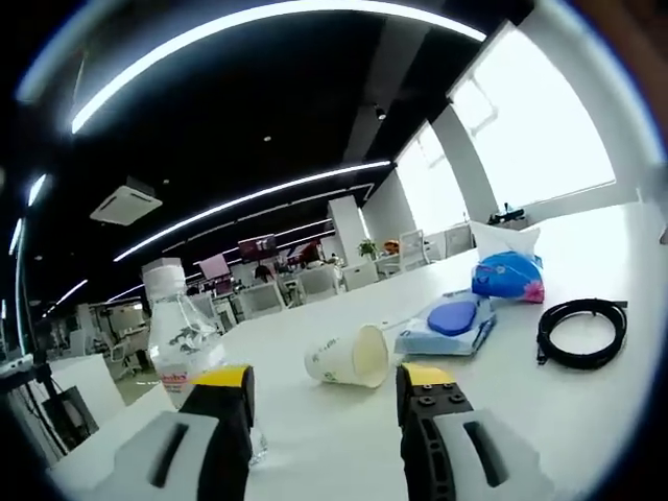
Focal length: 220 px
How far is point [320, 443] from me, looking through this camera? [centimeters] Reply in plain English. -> In this image, the depth of point [320, 443] is roughly 14.8 cm.
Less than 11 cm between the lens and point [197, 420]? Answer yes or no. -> Yes
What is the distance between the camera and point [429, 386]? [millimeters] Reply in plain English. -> The depth of point [429, 386] is 77 mm.
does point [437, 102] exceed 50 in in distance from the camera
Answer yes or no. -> Yes
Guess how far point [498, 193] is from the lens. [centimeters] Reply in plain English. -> Seen from the camera, point [498, 193] lies at a depth of 223.1 cm.
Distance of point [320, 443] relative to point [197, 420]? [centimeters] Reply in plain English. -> distance from point [197, 420] to point [320, 443] is roughly 14.8 cm
